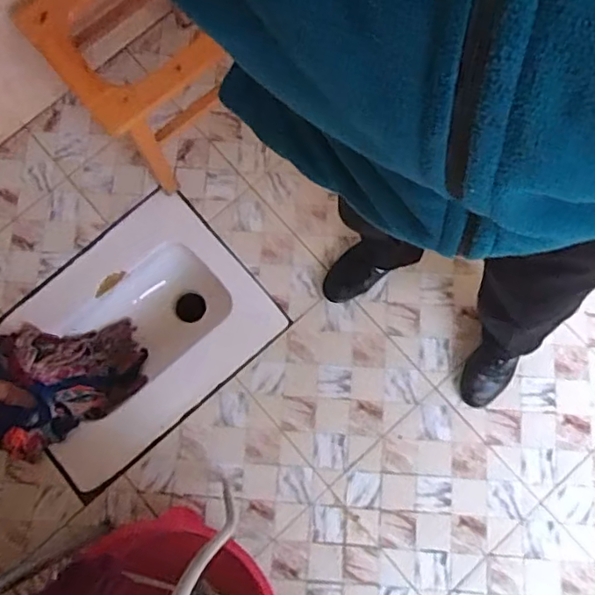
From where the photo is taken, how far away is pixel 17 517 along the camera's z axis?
1140mm

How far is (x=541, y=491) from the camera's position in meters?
1.13

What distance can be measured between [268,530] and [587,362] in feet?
2.43

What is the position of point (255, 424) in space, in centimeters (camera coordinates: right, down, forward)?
(-8.6, 26.2, 117.7)

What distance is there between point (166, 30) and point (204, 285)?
0.62 meters

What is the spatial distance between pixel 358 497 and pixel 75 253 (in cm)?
80.2

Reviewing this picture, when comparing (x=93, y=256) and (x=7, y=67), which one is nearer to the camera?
(x=7, y=67)

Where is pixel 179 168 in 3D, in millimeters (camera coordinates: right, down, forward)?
(-267, -293, 1262)

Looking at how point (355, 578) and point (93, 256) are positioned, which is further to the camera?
point (93, 256)

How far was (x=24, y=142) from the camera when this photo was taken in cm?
127.8

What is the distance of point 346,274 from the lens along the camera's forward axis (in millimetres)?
1197

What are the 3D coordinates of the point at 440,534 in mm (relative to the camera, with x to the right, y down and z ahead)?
(284, 468, 1133)

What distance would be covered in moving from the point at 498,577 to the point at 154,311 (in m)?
0.93

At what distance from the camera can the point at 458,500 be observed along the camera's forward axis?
1144 millimetres

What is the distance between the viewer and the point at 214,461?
1161mm

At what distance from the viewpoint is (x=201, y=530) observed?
101.7 cm

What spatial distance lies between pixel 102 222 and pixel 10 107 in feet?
1.05

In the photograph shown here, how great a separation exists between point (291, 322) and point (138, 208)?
43.5 cm

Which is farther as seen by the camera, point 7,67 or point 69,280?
point 69,280

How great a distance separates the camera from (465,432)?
3.796 feet

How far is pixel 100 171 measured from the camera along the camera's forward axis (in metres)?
1.26
